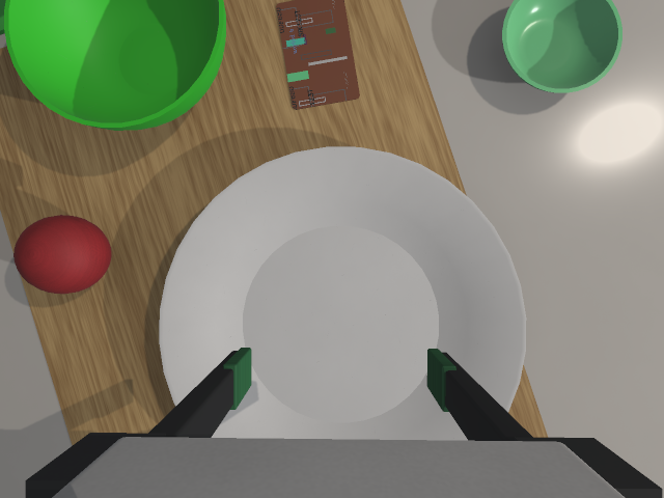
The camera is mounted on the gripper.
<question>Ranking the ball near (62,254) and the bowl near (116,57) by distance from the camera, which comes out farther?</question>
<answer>The bowl.</answer>
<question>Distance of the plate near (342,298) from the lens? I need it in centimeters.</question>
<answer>28.2 cm.</answer>
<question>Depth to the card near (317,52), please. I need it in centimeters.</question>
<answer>28.9 cm.</answer>
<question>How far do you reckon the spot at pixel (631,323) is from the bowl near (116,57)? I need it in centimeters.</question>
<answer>45.0 cm.</answer>
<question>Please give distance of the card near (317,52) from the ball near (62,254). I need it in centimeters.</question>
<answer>23.5 cm.</answer>
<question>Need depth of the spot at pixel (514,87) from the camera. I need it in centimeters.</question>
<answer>28.5 cm.</answer>
